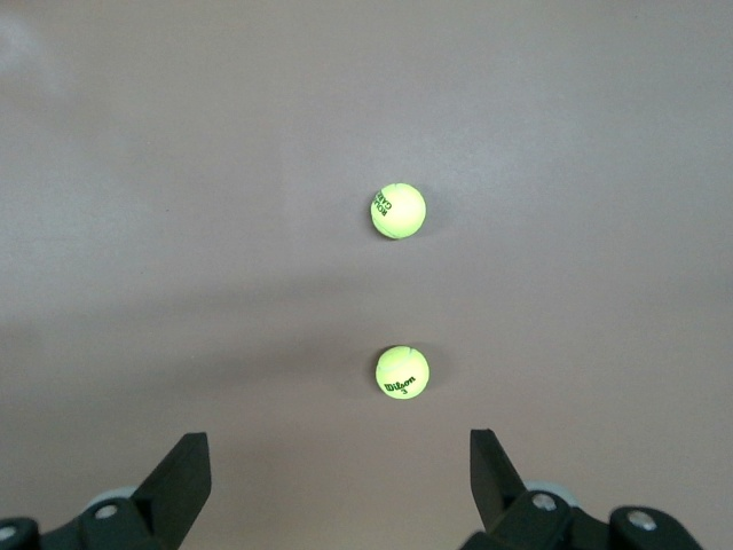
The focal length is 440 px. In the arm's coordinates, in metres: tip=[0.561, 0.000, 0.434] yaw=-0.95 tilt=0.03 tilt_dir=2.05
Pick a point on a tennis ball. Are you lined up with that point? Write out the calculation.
Tennis ball: pixel (397, 205)
Spot straight below the gripper: (367, 285)
Gap right in the picture ≈ 0.039 m
Gap up in the picture ≈ 0.103 m
Picture right, in the arm's axes = (cos(yaw), sin(yaw)) = (cos(-0.95), sin(-0.95)) = (0.582, -0.813)
Picture up, in the arm's axes = (-sin(yaw), cos(yaw)) = (0.813, 0.582)
Move = gap right × picture right + gap up × picture up = 0.039 × (0.582, -0.813) + 0.103 × (0.813, 0.582) = (0.106, 0.028) m
Goal = tip + move = (0.561, 0.000) + (0.106, 0.028) = (0.667, 0.028) m
Length of the move = √(0.106² + 0.028²) = 0.110 m
Lined up (within 0.02 m)? 0.110 ≥ 0.02, so no
